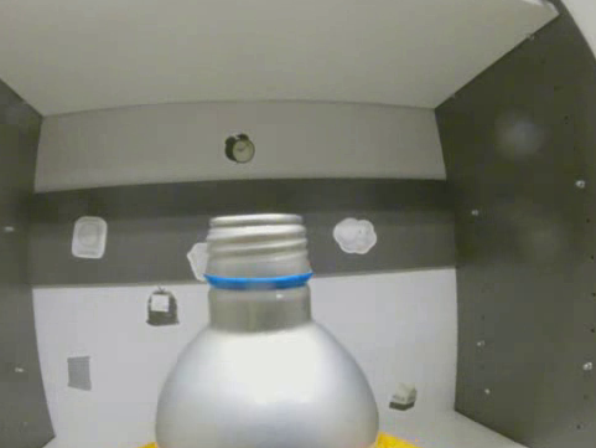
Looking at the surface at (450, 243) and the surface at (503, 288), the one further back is the surface at (450, 243).
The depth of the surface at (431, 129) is 472 millimeters.
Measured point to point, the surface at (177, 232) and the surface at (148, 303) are 89 millimeters apart.
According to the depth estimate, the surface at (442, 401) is 419 millimeters from the camera.
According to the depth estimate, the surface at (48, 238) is 363 millimeters from the camera.
